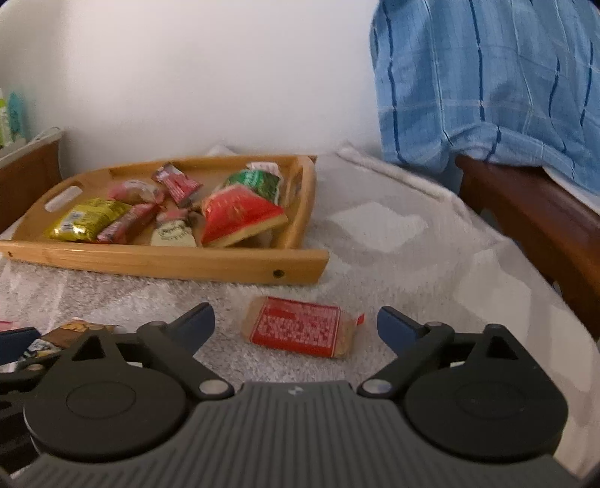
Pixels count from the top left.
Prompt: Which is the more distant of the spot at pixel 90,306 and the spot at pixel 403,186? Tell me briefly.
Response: The farther one is the spot at pixel 403,186.

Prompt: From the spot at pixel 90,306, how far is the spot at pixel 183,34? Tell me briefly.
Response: Roughly 58.8 centimetres.

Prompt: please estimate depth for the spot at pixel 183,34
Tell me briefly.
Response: That's 45.8 centimetres.

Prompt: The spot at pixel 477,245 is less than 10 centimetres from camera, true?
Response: no

